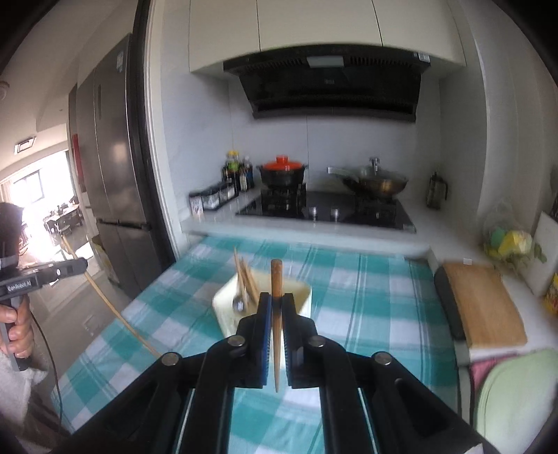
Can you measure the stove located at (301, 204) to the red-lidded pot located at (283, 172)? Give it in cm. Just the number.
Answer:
17.3
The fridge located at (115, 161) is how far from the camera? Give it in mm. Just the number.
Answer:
849
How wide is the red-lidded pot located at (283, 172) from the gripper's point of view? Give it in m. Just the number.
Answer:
0.208
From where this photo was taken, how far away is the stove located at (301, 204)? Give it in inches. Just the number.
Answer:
39.4
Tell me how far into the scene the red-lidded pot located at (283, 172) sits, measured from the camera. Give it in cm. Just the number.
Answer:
92.6
